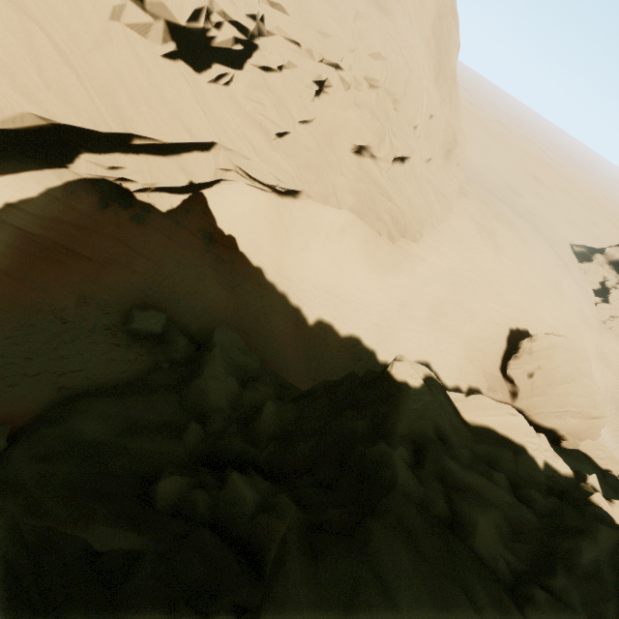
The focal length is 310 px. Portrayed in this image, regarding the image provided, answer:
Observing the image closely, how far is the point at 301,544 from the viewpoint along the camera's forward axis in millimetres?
4605

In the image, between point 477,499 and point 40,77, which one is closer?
point 477,499

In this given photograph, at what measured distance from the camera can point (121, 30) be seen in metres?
12.5

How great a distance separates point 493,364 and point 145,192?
30979 millimetres

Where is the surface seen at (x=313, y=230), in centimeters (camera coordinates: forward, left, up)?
(2364, -33, 602)

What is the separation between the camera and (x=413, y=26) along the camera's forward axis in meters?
23.8

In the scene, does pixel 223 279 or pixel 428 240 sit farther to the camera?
pixel 428 240

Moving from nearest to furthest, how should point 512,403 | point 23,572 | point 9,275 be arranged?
point 23,572 < point 9,275 < point 512,403

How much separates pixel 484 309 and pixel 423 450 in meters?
26.9

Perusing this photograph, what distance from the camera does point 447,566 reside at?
199 inches

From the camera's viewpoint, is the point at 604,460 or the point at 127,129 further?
the point at 604,460

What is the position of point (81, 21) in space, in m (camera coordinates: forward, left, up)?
(11.18, 8.23, 10.39)

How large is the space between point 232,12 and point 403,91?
45.2ft

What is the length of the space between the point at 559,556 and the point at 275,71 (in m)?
23.6

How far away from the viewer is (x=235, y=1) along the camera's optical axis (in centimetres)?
1412

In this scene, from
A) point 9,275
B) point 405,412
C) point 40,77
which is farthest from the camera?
point 9,275

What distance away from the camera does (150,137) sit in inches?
565

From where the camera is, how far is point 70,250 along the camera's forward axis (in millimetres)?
13398

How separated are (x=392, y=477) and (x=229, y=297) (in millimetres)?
13895

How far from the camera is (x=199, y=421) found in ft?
36.8

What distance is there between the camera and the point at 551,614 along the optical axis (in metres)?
5.40

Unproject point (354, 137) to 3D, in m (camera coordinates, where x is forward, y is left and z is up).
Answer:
(22.55, -3.28, 12.51)

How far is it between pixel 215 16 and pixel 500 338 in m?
32.8
